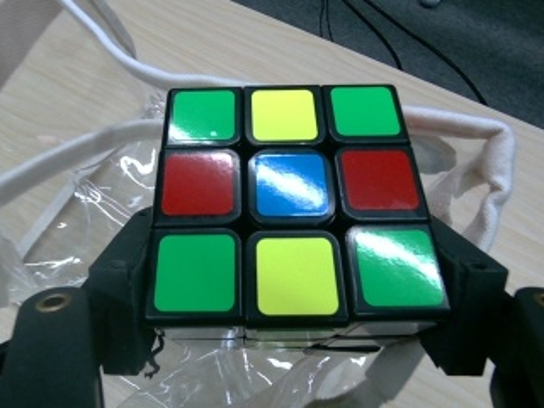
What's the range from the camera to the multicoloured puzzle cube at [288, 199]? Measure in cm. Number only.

6.6

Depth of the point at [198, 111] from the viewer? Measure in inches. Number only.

2.9

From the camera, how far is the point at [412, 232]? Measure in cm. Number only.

6.5

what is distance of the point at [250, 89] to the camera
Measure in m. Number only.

0.077

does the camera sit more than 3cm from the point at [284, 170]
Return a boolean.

true

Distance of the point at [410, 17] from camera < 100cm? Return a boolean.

false

